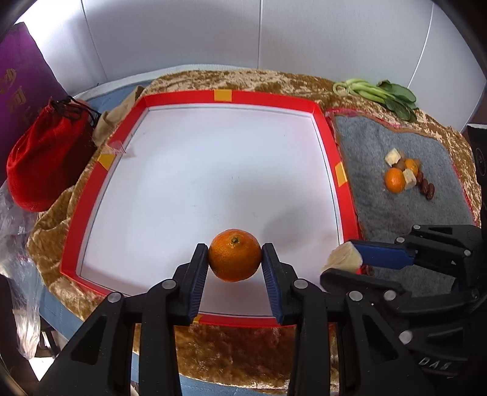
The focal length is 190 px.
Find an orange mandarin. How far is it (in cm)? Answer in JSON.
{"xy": [235, 259], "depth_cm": 9.8}
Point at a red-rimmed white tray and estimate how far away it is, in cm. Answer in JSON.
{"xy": [225, 96], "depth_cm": 23.3}
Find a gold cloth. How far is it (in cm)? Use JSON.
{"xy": [243, 79], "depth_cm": 28.1}
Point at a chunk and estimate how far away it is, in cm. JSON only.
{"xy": [345, 258], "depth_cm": 10.4}
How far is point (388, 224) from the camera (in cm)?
16.3
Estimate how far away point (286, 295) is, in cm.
7.0
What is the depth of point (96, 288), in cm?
11.8
